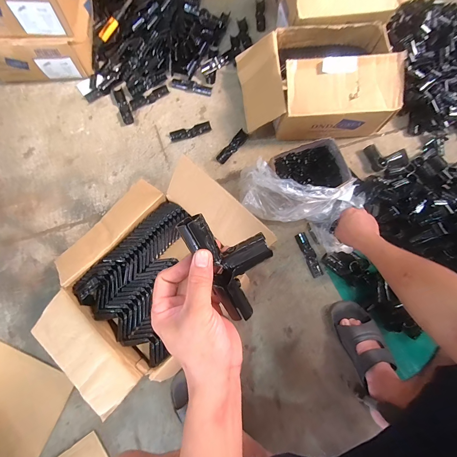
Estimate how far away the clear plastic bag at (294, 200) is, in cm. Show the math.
Edges: (239, 180), (363, 206)
Real span ~ 33.2 cm
Span in the image = sqrt((363 - 239)**2 + (206 - 180)**2) = 127 px
Focal length ~ 270 px
Distance = focal length * real span / span in the image = 270 * 33.2 / 127 = 70.6 cm
